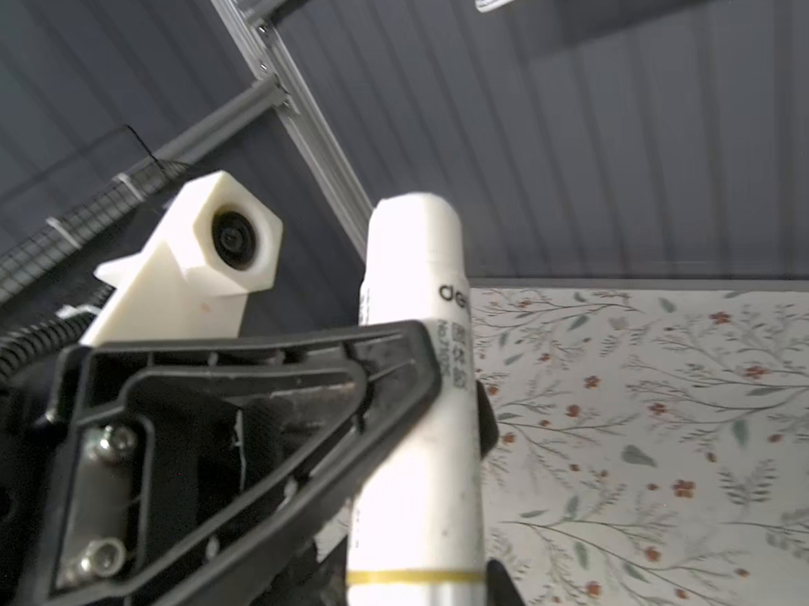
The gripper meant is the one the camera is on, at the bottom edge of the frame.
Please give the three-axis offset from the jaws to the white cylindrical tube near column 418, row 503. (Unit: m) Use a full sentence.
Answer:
The TCP reaches the white cylindrical tube near column 418, row 503 after a tool-frame translation of 0.001 m right, 0.027 m up and 0.005 m back.
